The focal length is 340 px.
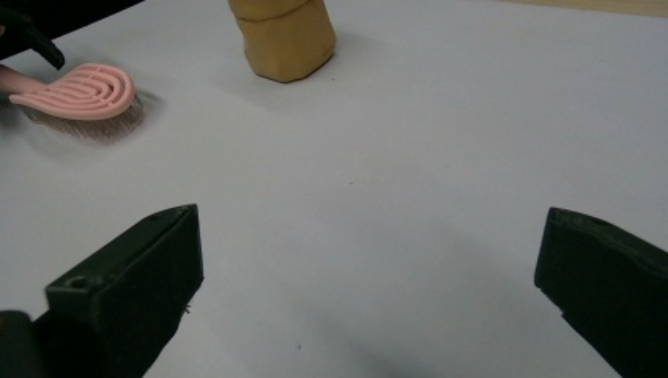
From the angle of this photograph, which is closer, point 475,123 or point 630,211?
point 630,211

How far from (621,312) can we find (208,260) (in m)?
0.18

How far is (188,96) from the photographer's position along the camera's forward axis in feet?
1.06

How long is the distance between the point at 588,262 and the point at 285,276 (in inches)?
5.33

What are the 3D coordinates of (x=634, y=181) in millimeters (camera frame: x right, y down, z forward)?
(162, -4, 183)

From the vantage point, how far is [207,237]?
20.4 cm

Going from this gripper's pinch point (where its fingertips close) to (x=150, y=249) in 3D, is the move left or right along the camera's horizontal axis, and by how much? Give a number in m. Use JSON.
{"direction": "left", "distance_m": 0.045}

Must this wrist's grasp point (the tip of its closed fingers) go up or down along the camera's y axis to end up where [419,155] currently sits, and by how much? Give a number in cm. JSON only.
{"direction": "up", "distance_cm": 2.8}

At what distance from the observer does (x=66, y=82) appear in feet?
1.01

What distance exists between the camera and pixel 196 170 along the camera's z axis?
0.814ft

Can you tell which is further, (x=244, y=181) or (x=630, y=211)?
(x=244, y=181)

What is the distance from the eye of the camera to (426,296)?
0.16 m

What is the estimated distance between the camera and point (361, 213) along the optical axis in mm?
198

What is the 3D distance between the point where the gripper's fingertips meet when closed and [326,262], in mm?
76

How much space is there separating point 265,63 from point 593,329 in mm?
290

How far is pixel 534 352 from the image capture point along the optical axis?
137 millimetres

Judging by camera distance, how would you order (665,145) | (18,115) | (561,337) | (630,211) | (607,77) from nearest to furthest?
1. (561,337)
2. (630,211)
3. (665,145)
4. (607,77)
5. (18,115)

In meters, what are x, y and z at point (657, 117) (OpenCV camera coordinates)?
(0.202, -0.045, 0.212)

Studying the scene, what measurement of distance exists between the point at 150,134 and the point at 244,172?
11.3 cm

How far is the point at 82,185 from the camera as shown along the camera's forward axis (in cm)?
25.8

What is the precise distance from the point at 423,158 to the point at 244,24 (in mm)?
183

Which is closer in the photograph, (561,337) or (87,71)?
(561,337)

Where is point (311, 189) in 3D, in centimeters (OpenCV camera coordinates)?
(-1.4, 0.1, 21.7)

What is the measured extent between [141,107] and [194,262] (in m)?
0.30

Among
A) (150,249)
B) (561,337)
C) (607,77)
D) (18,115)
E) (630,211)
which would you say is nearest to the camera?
(150,249)

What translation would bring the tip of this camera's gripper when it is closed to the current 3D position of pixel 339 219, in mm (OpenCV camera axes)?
(-5, 11, 85)

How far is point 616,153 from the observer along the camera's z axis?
198 mm
